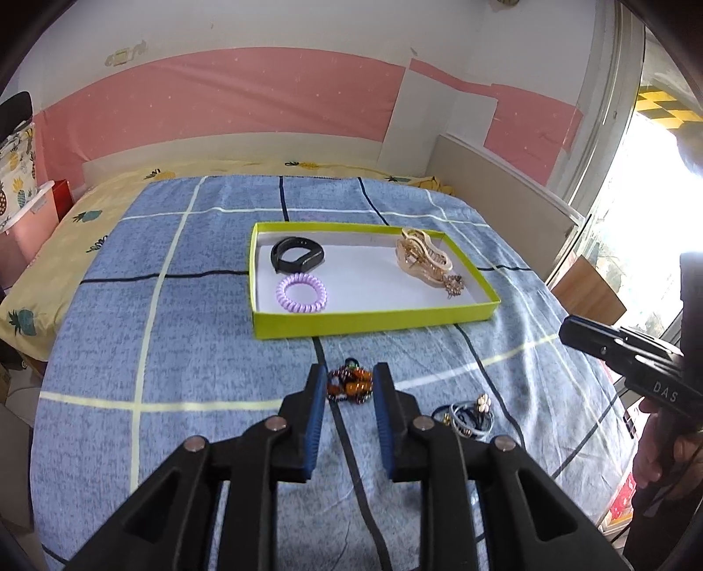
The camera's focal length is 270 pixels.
Say the depth of the bed at (x=132, y=334). Give it in cm. Return JSON. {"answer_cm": 19.3}
Say the depth of the flower charm at (x=484, y=402). Give it in cm. Return JSON. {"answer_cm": 20.8}
For the gold clip at (x=453, y=284) and the green tray at (x=374, y=319), which is farther from the camera? Return JSON. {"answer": "gold clip"}
Please determine whether point (x=415, y=99) is closer to the camera than point (x=447, y=398). Return JSON. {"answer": false}
does the camera sit more than 20 centimetres from point (x=318, y=500)
Return JSON. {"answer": false}
How long would a straight line from the flower charm at (x=484, y=402) to the gold clip at (x=453, y=284) be in cm? Return JSON. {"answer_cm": 16.8}
Which of these two is further from the camera: point (x=464, y=422), point (x=439, y=164)? Return JSON. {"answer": "point (x=439, y=164)"}
How far do you reckon the bed at (x=132, y=334) is from the green tray at (x=374, y=319) in cm? Return JSON. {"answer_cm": 23.2}
